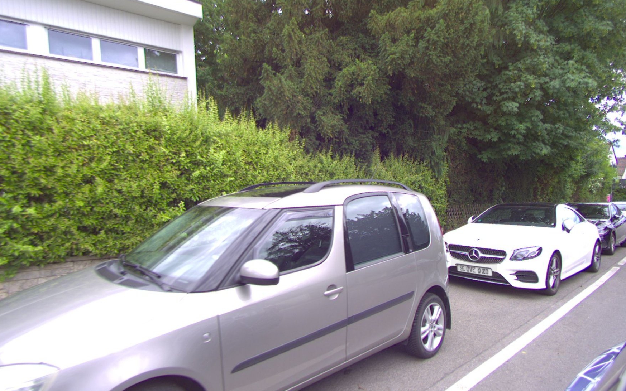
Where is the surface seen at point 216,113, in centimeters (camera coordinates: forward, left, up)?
(591, 162, 132)

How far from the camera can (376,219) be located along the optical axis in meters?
3.09

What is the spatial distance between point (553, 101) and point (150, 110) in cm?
1169

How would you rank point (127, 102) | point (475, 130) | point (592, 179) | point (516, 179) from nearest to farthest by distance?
point (127, 102) < point (475, 130) < point (516, 179) < point (592, 179)

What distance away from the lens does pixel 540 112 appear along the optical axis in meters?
11.7

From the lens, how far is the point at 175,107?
5823 millimetres

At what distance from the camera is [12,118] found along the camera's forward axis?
160 inches

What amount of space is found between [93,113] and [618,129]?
18259mm

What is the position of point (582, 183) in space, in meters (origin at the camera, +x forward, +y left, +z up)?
(21.64, -16.06, 0.71)

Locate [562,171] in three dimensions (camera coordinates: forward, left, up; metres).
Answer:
(18.07, -12.38, 1.14)

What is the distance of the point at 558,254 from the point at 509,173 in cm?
1011

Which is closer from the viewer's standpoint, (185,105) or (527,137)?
(185,105)

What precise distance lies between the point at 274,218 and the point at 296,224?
1.08m

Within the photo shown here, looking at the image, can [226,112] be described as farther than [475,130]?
No

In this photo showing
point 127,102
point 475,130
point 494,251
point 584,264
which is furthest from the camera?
point 475,130

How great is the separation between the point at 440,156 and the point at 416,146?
1389 millimetres

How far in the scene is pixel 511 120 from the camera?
33.0 ft

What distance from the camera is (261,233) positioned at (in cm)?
392

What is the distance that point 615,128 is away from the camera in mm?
14683

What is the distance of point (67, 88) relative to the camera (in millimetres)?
4931

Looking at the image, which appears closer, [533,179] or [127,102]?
[127,102]

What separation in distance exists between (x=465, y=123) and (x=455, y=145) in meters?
0.70

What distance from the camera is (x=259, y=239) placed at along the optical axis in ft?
12.9
